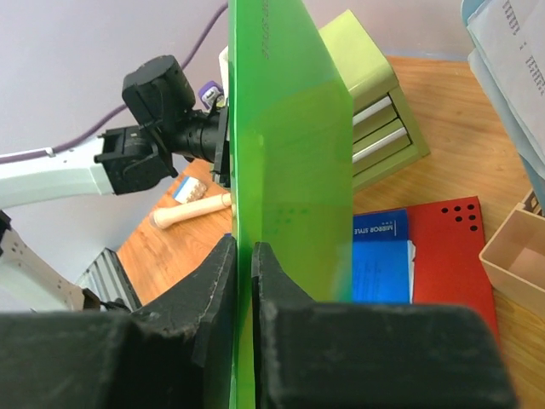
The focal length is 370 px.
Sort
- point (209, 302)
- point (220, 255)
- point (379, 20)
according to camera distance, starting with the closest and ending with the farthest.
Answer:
1. point (209, 302)
2. point (220, 255)
3. point (379, 20)

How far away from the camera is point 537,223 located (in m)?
0.36

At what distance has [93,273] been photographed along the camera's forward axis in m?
0.93

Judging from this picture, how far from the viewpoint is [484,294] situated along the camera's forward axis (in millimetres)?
405

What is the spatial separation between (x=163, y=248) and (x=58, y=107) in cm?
38.3

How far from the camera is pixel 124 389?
40 mm

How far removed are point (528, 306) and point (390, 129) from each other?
27.0cm

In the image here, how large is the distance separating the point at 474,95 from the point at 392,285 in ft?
1.08

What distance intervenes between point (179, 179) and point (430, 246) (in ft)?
2.14

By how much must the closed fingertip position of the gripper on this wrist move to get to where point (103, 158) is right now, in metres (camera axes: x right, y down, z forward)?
(-0.185, -0.070, 0.267)

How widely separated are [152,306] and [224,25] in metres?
0.95

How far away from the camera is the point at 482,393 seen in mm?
30

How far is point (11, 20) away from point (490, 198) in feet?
2.87

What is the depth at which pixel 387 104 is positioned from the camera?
0.48 m

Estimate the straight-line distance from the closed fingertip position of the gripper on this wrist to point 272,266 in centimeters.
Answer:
4.2

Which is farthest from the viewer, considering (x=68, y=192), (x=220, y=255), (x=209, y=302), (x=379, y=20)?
(x=379, y=20)

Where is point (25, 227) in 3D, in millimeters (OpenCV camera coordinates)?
(-582, 55, 833)

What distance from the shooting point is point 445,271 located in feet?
1.44

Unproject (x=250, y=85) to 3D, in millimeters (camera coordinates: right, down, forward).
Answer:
(-9, -48, 148)

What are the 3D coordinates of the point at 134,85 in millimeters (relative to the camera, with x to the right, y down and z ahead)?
(-145, -125, 377)

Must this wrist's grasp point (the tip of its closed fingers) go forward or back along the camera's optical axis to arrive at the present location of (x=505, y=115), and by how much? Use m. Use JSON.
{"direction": "forward", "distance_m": 0.126}

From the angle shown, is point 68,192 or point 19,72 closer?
point 68,192

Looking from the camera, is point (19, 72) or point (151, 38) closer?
point (19, 72)

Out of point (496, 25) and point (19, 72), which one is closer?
point (496, 25)

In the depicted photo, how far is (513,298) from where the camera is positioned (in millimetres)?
388

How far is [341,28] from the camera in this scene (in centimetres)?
50.2

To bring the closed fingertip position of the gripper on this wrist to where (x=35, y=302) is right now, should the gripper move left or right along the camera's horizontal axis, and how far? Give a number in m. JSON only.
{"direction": "left", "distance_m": 0.367}
